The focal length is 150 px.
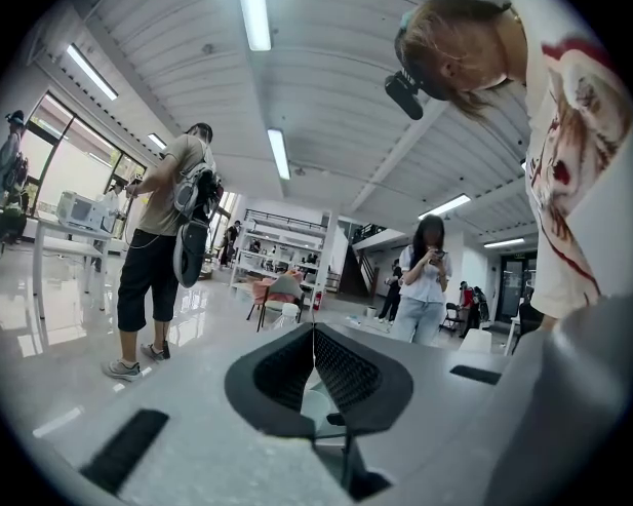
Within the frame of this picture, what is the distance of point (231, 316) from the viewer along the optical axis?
80.91 inches

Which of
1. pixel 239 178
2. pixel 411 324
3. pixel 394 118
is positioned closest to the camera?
pixel 411 324

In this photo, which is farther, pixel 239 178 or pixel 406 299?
pixel 239 178

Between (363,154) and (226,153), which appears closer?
(363,154)

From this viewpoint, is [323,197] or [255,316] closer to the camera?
[255,316]

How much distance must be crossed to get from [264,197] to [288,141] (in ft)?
8.123

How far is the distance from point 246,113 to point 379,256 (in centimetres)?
552.3

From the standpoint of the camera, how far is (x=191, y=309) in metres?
1.787

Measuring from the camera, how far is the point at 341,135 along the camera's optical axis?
1.918 m

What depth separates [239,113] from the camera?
163.5 cm

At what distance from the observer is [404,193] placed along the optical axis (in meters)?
2.894

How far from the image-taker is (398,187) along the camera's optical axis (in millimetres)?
2780

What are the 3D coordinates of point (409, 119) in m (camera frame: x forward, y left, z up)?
(1.346, -1.146, 1.600)

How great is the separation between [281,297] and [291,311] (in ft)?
6.705

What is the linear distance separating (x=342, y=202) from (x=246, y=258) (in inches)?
112.52

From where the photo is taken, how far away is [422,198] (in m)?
2.894

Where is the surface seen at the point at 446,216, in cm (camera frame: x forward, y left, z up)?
(268.4, -276.0, 75.9)

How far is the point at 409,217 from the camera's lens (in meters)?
3.829

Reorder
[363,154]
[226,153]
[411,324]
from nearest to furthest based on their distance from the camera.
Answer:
[411,324] → [363,154] → [226,153]

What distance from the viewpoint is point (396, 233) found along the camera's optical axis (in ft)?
14.978

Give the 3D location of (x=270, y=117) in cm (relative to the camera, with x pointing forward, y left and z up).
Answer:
(172.2, 65.0, 194.3)

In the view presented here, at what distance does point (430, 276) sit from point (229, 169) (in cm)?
443.9

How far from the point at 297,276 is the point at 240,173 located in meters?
3.082
